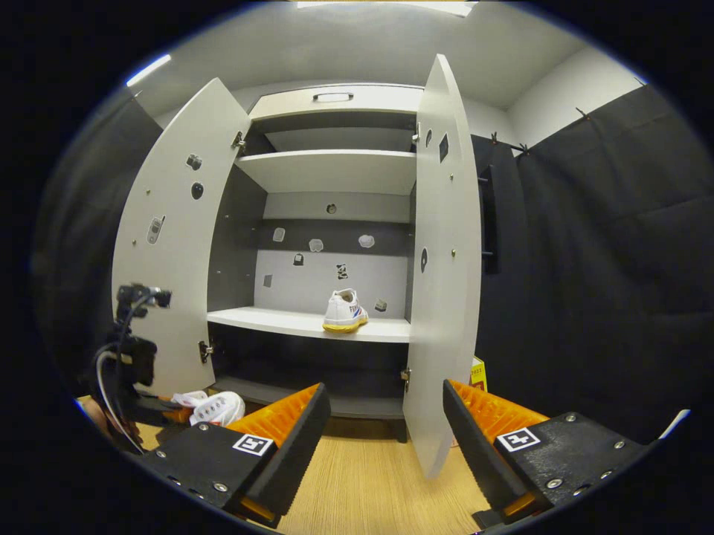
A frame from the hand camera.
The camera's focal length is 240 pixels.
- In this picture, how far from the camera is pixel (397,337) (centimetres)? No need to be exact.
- 45 centimetres
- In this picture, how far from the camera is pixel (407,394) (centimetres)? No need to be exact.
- 40 centimetres
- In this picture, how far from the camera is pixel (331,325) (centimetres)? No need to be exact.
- 43 centimetres
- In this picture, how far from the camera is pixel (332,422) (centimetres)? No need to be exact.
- 53 centimetres
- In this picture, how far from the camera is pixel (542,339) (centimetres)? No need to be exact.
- 71 centimetres
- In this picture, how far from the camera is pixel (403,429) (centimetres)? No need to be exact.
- 43 centimetres
